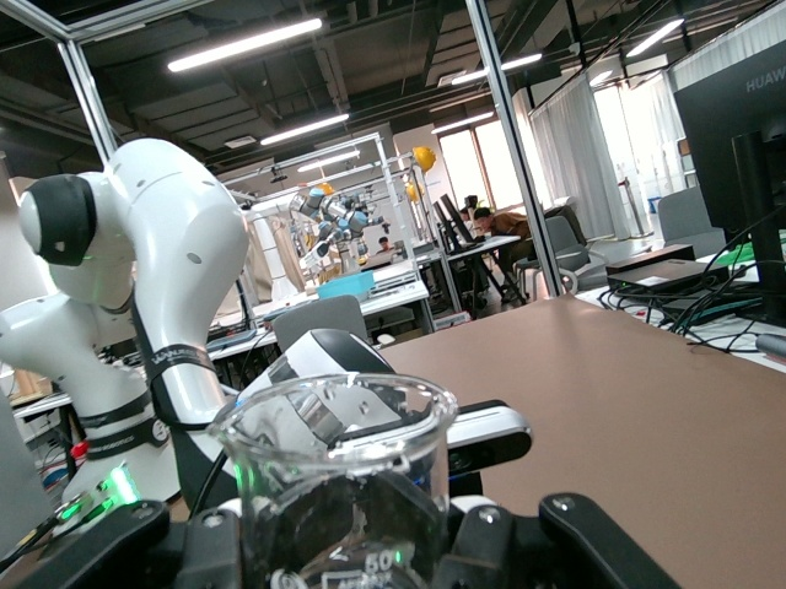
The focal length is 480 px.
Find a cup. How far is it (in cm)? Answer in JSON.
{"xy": [339, 457], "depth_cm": 9.3}
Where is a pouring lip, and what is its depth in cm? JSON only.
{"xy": [413, 441], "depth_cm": 9.9}
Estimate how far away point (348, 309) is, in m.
2.386
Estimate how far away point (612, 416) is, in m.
0.663
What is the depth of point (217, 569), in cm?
9.2
